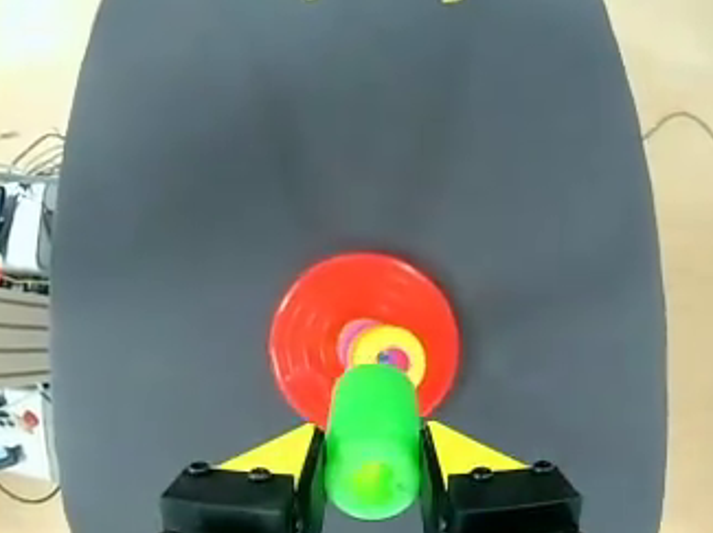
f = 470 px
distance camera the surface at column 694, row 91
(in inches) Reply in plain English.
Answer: The camera is separated from the surface at column 694, row 91 by 49.8 inches.
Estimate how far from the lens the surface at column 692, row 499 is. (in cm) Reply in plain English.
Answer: The depth of the surface at column 692, row 499 is 104.7 centimetres.
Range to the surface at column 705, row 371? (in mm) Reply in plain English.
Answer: Relative to the camera, the surface at column 705, row 371 sits at a depth of 1110 millimetres.
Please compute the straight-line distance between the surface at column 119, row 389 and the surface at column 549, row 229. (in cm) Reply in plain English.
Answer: The Euclidean distance from the surface at column 119, row 389 to the surface at column 549, row 229 measures 47.2 centimetres.
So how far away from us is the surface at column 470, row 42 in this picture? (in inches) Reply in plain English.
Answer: The surface at column 470, row 42 is at a depth of 18.7 inches.
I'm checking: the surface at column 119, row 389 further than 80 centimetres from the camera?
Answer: no
